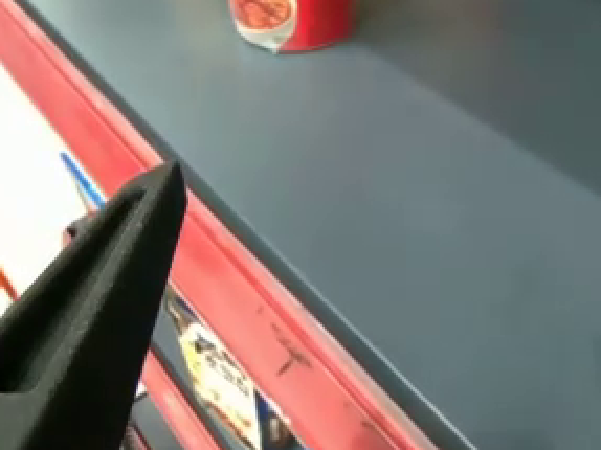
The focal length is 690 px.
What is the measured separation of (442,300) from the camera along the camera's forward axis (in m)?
0.23

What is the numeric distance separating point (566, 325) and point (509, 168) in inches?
2.95

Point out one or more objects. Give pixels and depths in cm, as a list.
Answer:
- grey shelf board (576, 271): 23.5 cm

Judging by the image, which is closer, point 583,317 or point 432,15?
point 583,317

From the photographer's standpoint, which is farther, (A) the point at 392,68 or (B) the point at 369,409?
(A) the point at 392,68

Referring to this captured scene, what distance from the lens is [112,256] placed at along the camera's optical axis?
100 mm

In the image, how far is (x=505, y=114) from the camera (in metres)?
0.30

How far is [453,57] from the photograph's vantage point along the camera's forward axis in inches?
13.50

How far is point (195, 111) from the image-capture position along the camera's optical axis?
1.052ft

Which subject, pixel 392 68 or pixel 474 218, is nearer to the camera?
pixel 474 218

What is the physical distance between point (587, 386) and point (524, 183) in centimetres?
8.8

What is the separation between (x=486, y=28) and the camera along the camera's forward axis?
0.37m

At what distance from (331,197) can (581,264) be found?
0.320 ft

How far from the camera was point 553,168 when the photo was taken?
26.7 centimetres

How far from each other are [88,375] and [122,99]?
10.59 inches

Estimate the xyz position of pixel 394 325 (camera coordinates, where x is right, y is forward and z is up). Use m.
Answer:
(0.033, 0.231, -0.034)

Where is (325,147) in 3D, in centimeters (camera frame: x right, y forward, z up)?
(1.2, 29.2, 3.3)

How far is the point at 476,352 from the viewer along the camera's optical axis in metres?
0.22
